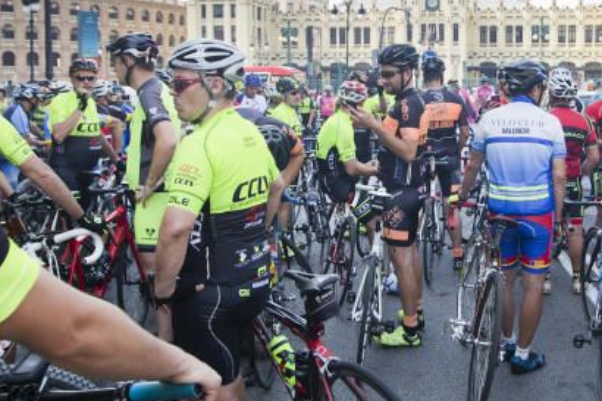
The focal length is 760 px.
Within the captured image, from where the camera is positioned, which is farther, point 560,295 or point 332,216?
point 332,216

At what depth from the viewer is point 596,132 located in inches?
388

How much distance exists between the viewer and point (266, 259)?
4187mm

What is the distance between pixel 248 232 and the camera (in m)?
4.10

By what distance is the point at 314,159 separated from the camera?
11.4 meters

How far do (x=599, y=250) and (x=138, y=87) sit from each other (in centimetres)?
445

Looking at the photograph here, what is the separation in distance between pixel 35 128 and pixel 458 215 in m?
9.46

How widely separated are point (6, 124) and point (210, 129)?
2281 millimetres

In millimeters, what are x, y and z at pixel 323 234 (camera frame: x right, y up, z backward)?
(307, -417, -9619)

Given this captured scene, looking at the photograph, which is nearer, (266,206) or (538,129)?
(266,206)

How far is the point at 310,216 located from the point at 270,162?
5.52m

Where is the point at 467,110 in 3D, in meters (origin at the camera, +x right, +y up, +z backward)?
(3.02, 1.62, -13.45)

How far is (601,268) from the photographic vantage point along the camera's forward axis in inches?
222

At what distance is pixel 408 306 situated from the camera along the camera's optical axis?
6678 millimetres

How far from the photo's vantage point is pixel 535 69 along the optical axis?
5963 millimetres

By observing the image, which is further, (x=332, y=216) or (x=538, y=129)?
(x=332, y=216)

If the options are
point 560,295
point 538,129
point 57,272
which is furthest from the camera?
point 560,295

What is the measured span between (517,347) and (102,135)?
6102 mm

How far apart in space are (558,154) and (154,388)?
436 cm

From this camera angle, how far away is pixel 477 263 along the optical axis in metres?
6.18

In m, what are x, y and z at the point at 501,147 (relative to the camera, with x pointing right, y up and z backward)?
(1.54, 0.41, -5.69)

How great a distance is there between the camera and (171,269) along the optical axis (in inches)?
154

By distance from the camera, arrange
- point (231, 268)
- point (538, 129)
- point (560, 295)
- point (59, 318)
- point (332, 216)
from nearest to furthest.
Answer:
point (59, 318) < point (231, 268) < point (538, 129) < point (560, 295) < point (332, 216)
